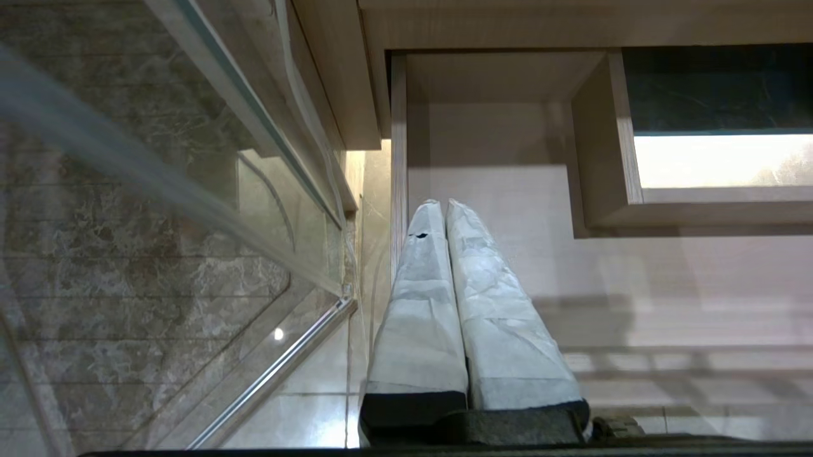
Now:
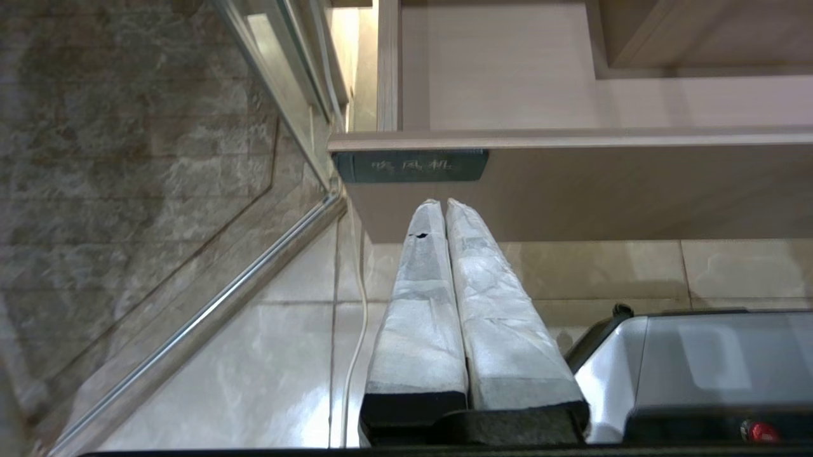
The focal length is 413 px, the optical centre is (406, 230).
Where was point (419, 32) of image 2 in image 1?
[425, 190]
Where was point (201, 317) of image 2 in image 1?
[231, 412]
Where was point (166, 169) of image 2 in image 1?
[195, 269]
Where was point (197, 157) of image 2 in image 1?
[222, 257]
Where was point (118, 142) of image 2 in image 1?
[150, 242]
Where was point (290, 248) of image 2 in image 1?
[308, 347]
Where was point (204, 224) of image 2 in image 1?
[230, 322]
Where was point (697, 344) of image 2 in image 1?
out of view
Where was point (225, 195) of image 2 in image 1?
[248, 294]
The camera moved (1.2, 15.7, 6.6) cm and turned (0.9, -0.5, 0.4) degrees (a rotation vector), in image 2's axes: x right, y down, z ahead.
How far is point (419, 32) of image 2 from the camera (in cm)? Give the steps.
Same point in image 1: (425, 190)
Lens distortion: small
With the camera's turn undone = (425, 190) rotated by (-0.9, 0.5, -0.4) degrees = (428, 196)
Shift in y = 196 - 32 = 164 px
Pixels from centre = 196 - 230 = -34 px
Depth = (focal length * move down - pixels from centre * move ahead) / shift = (413 * 15.7 - (-34) * 6.6) / 164 = (6484.1 - (-224.4)) / 164 = 6708.5 / 164 = 40.9 cm
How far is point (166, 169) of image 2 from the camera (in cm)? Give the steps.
Same point in image 1: (195, 269)
Lens distortion: small
With the camera's turn undone = (195, 269) rotated by (-0.9, 0.5, -0.4) degrees = (199, 277)
Shift in y = 277 - 169 = 108 px
Pixels from centre = 277 - 230 = 47 px
Depth = (focal length * move down - pixels from centre * move ahead) / shift = (413 * 15.7 - 47 * 6.6) / 108 = (6484.1 - 310.2) / 108 = 6173.9 / 108 = 57.2 cm
